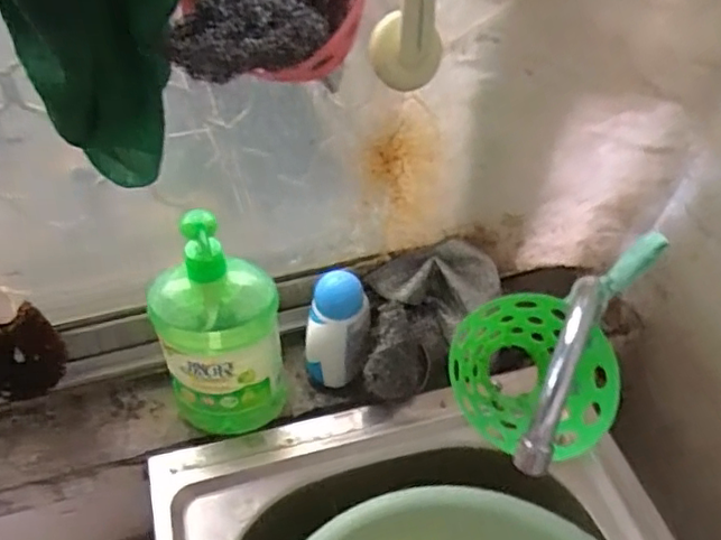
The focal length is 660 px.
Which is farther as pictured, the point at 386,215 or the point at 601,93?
the point at 386,215

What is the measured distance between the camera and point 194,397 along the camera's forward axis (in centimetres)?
66.2

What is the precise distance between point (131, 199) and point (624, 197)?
572 mm

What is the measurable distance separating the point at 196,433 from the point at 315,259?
0.754 feet

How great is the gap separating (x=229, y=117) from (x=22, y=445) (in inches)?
16.28

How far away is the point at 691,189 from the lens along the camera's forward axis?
69.6cm

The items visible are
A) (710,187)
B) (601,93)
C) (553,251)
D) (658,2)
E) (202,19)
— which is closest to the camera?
(202,19)

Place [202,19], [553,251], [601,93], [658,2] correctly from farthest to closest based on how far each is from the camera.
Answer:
[553,251] → [601,93] → [658,2] → [202,19]

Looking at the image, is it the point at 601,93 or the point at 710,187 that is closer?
the point at 601,93

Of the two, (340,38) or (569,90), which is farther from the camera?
(569,90)

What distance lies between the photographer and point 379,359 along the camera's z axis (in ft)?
2.21

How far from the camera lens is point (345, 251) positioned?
0.74 meters

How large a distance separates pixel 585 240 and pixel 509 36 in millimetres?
312

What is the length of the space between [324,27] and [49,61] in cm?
16.4

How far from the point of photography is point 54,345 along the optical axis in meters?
0.65

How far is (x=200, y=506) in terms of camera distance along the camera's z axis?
0.63 metres

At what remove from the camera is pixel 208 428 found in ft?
2.31

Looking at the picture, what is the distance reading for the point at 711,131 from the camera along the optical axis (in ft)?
2.08

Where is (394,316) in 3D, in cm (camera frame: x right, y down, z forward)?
(3.5, 5.0, 70.8)

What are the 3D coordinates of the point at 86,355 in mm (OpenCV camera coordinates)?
(-300, 94, 715)

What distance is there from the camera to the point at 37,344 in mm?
641

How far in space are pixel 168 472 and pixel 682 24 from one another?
0.62 metres

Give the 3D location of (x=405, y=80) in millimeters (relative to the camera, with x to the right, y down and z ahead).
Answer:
(37, -157, 551)
